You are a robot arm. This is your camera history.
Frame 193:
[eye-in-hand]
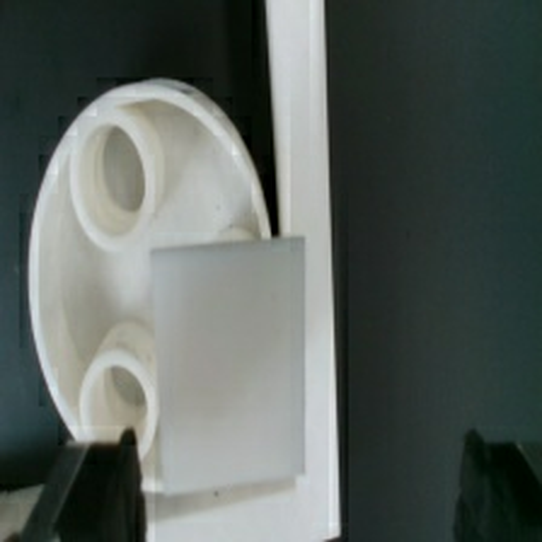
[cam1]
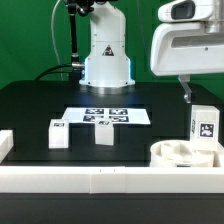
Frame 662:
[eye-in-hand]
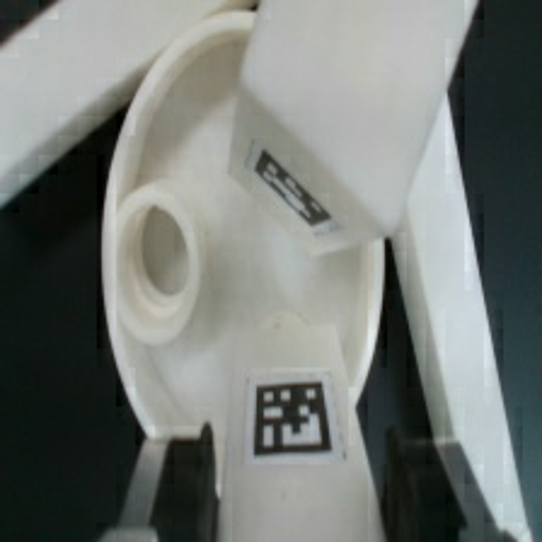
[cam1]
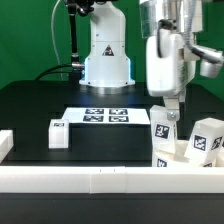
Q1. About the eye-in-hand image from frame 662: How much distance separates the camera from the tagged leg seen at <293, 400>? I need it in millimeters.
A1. Around 93 millimetres.

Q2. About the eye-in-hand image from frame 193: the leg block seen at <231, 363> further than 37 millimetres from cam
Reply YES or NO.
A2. YES

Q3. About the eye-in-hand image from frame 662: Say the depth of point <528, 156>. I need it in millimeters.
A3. Somewhere near 168 millimetres.

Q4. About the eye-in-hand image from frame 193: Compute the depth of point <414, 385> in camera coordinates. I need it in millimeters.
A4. About 210 millimetres from the camera.

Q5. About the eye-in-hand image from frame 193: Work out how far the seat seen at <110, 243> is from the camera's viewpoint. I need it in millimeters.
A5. 155 millimetres or so.

